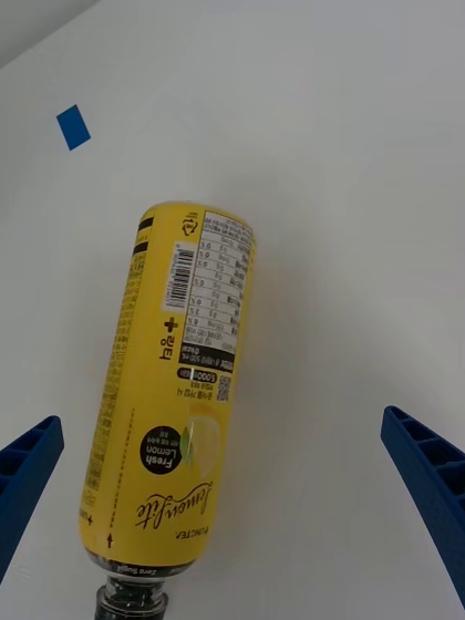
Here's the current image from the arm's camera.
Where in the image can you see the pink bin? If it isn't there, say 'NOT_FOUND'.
NOT_FOUND
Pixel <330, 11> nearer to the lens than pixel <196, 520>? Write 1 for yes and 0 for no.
0
